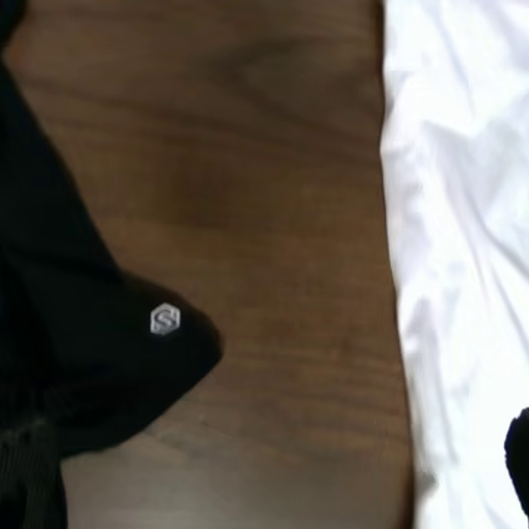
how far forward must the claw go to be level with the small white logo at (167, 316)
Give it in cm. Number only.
17.3
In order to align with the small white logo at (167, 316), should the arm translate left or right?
left
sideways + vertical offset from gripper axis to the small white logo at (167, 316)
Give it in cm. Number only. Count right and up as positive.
-6.9, -8.1
